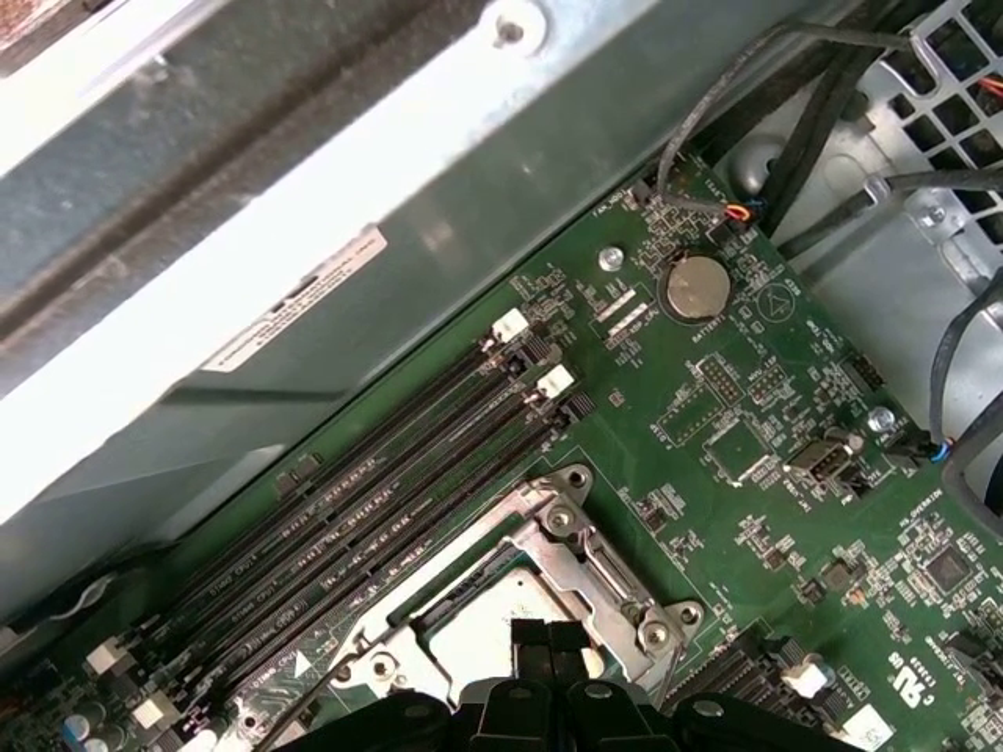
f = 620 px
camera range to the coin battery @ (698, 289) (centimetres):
19
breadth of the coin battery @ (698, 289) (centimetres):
2
